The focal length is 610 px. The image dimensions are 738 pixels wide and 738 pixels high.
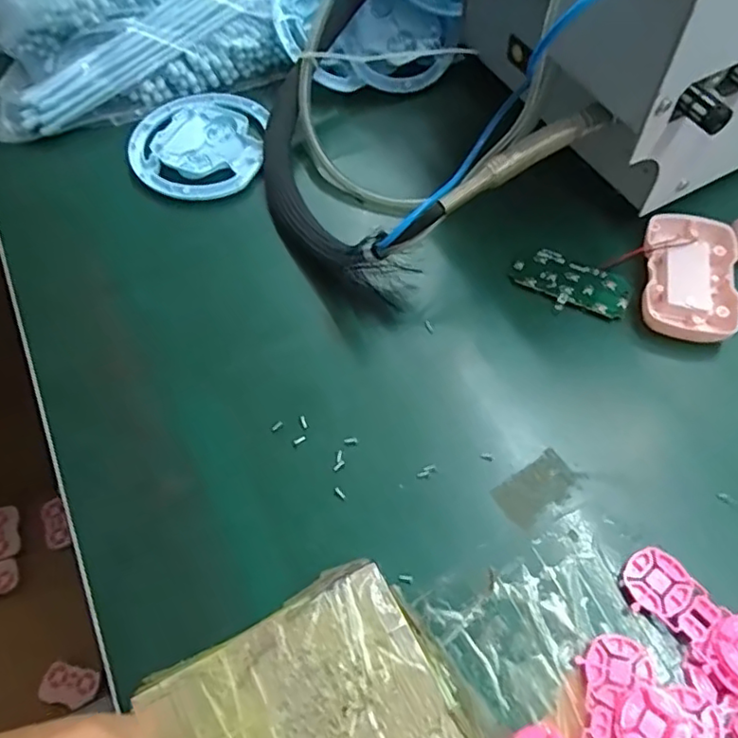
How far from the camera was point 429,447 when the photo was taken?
0.34m

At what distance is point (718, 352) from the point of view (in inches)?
14.13

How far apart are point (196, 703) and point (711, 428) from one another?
296 millimetres

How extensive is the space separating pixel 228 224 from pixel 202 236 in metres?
0.02

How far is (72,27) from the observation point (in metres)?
0.49

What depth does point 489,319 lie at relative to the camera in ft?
1.24

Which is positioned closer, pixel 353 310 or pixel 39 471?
pixel 353 310

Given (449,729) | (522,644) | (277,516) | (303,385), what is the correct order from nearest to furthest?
(449,729), (522,644), (277,516), (303,385)

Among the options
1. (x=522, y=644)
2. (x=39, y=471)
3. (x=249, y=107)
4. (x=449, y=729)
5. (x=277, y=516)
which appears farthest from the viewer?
(x=39, y=471)

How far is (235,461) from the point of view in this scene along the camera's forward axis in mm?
334

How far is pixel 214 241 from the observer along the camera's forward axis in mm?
407

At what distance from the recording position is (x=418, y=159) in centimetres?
50.1

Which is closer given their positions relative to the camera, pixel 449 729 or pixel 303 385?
pixel 449 729

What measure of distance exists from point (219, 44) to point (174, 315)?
0.23 metres

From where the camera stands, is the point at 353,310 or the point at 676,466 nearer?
the point at 676,466

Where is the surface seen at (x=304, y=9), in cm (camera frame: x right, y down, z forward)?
(-5.1, -28.4, 48.5)

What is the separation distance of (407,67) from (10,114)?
292 mm

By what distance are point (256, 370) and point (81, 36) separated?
0.33 meters

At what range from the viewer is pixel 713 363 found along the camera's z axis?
356mm

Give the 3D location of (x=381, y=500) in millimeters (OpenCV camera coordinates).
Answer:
(7, 70, 322)

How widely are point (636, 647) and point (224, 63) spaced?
0.48 m

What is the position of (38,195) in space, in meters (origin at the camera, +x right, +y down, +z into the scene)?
(-0.231, -0.121, 0.436)

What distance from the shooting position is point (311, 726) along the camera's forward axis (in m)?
0.25
